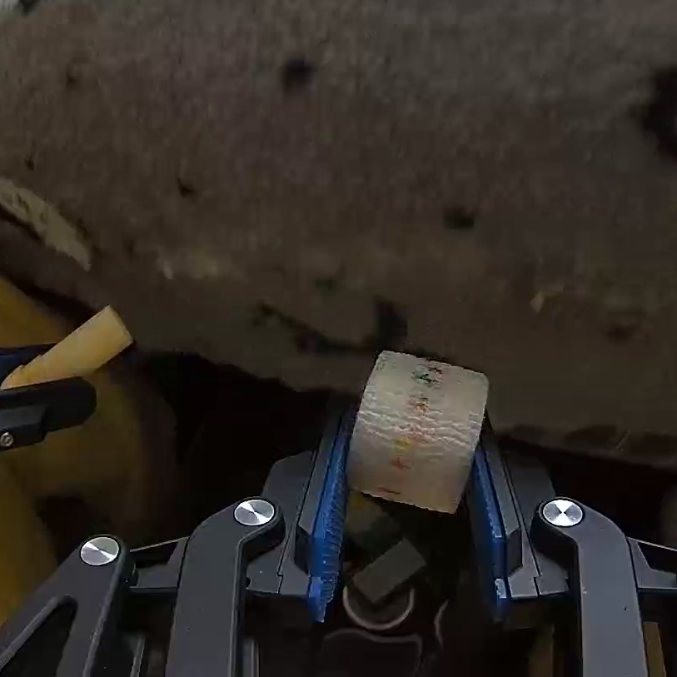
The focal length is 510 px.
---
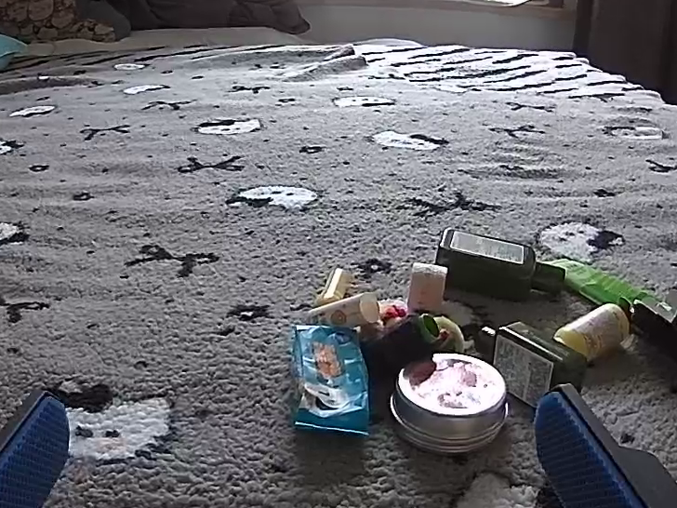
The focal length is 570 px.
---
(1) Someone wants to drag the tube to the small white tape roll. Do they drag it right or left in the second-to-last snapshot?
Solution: right
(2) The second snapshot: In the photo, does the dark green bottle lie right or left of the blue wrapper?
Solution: right
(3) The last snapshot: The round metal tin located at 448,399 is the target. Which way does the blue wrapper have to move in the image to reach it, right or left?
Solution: right
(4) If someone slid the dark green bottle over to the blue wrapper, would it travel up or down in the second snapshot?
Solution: down
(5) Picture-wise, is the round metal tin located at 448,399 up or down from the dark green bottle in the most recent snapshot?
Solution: down
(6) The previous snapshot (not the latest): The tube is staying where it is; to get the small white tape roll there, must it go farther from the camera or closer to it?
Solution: farther
